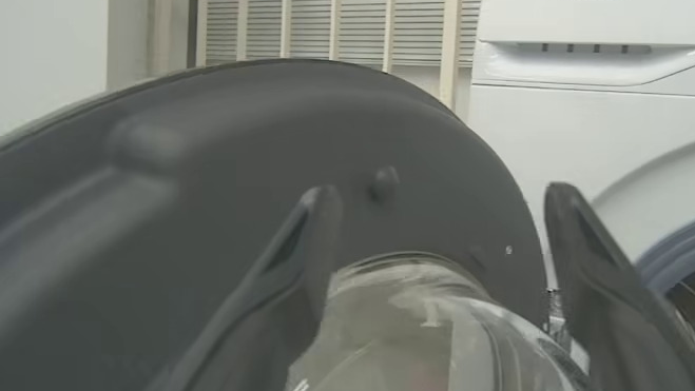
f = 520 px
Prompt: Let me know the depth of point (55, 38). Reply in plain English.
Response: I'd say 5.0 feet.

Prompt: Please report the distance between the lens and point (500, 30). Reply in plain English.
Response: That's 1.4 feet.

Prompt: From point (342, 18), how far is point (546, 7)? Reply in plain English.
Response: Looks like 4.3 feet.

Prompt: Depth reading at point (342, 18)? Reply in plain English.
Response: Its depth is about 5.4 feet.

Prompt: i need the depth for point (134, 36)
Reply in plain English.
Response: Around 5.7 feet.

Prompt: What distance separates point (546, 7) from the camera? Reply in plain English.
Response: About 1.4 feet from the camera.

